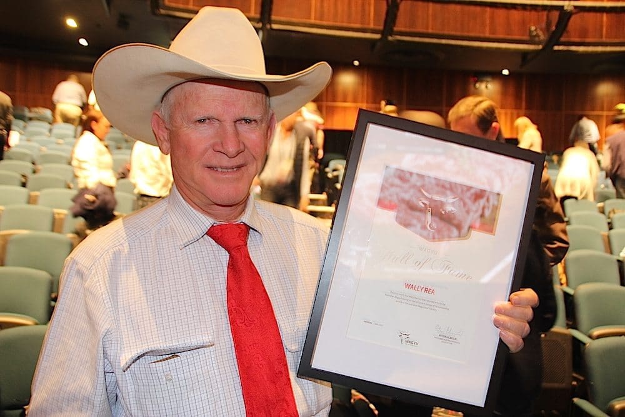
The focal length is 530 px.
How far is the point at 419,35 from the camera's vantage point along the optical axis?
35.6 feet

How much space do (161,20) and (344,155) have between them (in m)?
4.79

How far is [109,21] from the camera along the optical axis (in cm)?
1118

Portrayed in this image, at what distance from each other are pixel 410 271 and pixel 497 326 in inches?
10.0

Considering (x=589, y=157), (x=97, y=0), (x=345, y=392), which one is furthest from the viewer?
(x=97, y=0)

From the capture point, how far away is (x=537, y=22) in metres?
10.8

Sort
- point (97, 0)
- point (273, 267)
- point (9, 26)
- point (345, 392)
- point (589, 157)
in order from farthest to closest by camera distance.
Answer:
point (9, 26) > point (97, 0) > point (589, 157) > point (345, 392) > point (273, 267)

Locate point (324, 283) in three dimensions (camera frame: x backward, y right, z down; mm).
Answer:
(-1226, 28, 173)

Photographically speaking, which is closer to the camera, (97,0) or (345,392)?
(345,392)

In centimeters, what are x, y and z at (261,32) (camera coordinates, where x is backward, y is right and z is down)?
(-1041, -100, -345)

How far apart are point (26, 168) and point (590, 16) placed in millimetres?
11027

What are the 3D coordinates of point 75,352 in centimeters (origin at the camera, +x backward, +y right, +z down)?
(-120, -54, 33)

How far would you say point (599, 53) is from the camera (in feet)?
37.5

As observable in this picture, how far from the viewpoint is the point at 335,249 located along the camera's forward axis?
1237 millimetres

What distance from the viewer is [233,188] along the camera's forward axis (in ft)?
4.54

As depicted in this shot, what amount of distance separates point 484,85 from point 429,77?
144cm

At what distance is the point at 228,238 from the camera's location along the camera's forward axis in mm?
1419

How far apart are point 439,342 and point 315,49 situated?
36.7ft

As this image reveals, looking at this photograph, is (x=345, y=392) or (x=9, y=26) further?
(x=9, y=26)

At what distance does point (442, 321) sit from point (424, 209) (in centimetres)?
27

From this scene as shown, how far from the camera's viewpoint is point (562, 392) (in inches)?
130

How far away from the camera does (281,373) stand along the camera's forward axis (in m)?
1.32

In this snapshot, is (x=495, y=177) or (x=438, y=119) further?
(x=438, y=119)
